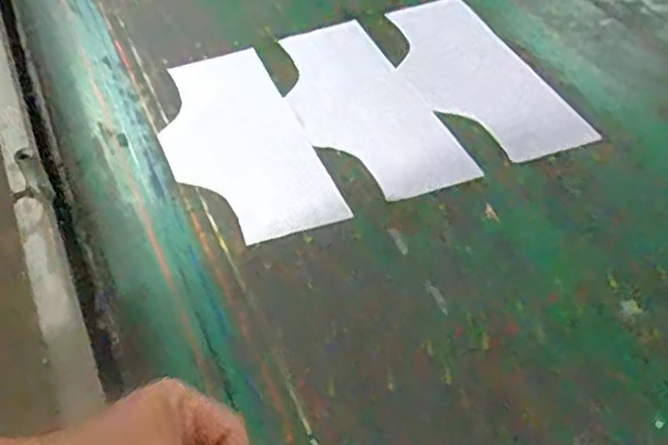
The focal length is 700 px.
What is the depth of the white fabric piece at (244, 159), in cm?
79.6
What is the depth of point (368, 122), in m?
0.826
